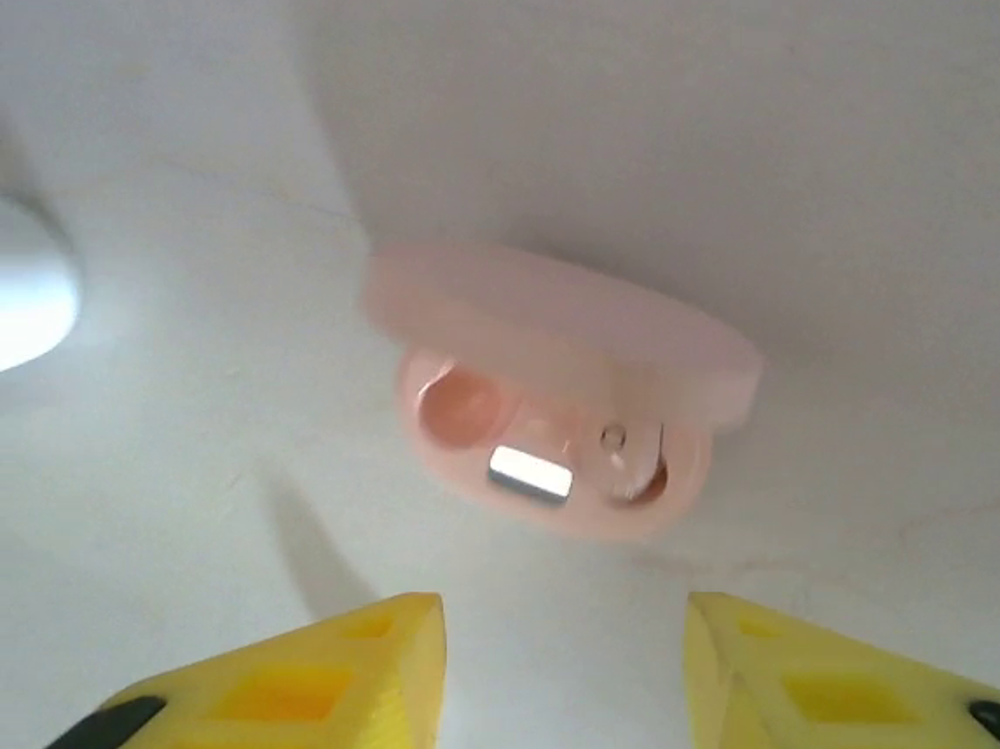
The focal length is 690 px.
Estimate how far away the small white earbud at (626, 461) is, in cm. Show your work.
Actual size ≈ 1.5 cm
Edge pixels: (574, 458), (658, 463)
Apparent size = √((658 - 574)² + (463 - 458)²) = 84 px
Depth = focal length · actual size / apparent size = 690 · 1.5 / 84 = 12.3 cm
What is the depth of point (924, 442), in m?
0.128
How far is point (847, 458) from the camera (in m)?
0.132
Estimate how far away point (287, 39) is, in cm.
13.1
